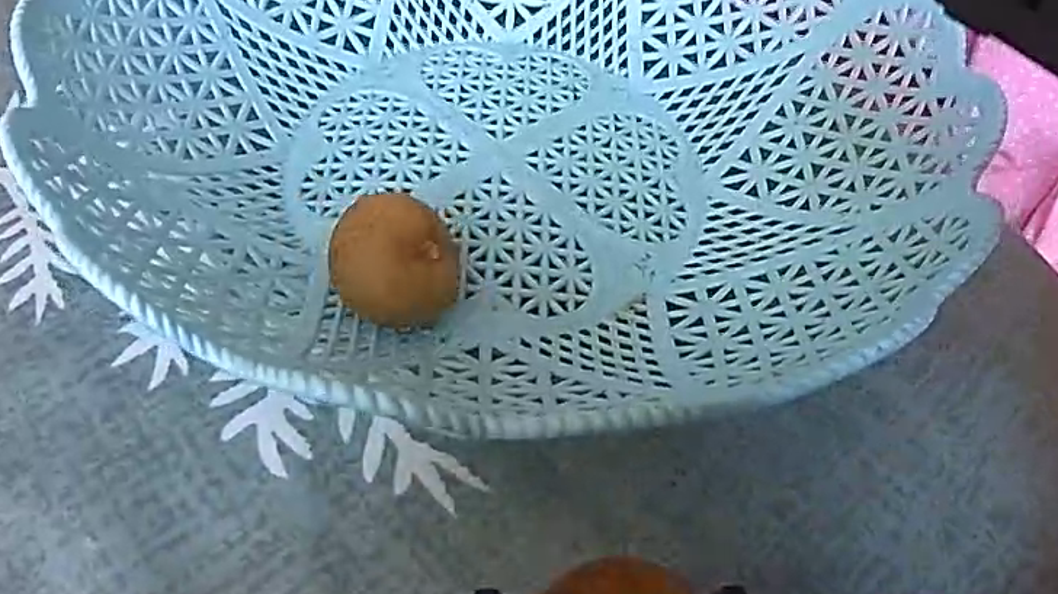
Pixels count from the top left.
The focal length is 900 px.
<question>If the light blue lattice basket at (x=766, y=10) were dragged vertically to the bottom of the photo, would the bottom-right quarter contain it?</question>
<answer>yes</answer>
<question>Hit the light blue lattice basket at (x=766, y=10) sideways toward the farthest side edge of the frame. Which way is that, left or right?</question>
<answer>left</answer>
